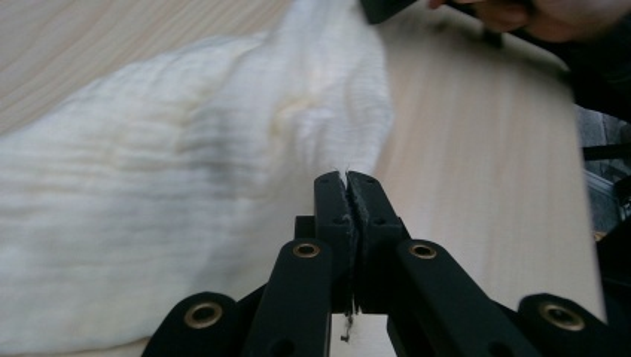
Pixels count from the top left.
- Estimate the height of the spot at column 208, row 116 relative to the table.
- 1.6 cm
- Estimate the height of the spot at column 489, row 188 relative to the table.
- 0.0 cm
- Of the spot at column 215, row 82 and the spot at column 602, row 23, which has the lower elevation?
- The spot at column 215, row 82
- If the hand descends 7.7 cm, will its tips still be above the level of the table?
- No
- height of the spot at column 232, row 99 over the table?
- 2.2 cm
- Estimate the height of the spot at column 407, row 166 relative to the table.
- 0.0 cm
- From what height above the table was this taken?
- 15.0 cm
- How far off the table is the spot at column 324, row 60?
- 1.8 cm
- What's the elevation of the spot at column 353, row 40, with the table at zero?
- 1.7 cm
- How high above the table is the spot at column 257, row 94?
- 2.3 cm
